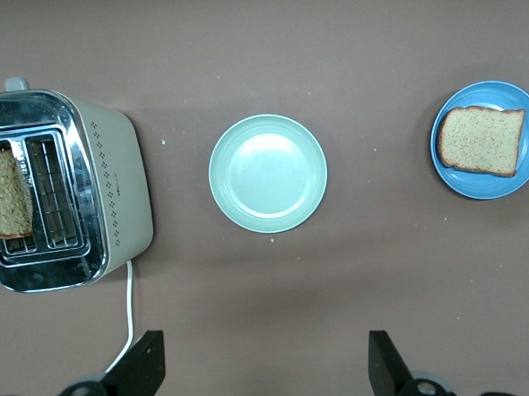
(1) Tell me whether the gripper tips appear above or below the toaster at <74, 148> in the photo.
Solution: below
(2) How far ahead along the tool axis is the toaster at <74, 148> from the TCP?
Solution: about 266 millimetres
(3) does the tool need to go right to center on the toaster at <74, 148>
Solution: nope
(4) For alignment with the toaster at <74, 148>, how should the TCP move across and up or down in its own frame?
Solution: 252 millimetres left; 110 millimetres up
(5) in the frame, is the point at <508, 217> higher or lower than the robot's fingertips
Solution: higher
